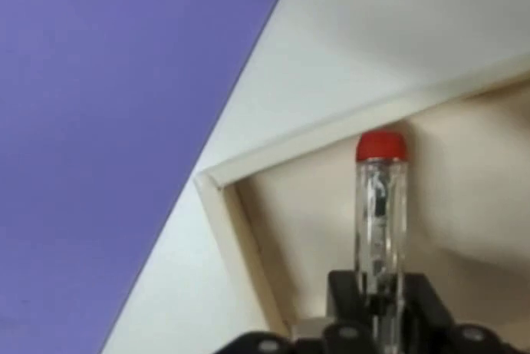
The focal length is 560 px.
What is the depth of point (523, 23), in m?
0.18
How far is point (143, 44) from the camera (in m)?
0.19
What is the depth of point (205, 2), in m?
0.19
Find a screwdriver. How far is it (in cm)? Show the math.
Position in the image: (381, 206)
Endpoints: (355, 249), (404, 250)
Span in the image = sqrt((404 - 355)**2 + (250 - 249)**2) = 49 px
Actual span ~ 1.5 cm
Depth = focal length * actual span / span in the image = 560 * 1.5 / 49 = 17.1 cm
